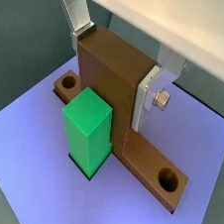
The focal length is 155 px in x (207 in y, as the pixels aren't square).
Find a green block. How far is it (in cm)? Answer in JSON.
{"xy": [88, 130], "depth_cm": 11.8}
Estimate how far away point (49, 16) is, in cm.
27.4
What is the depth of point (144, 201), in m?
0.148
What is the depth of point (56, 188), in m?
0.149
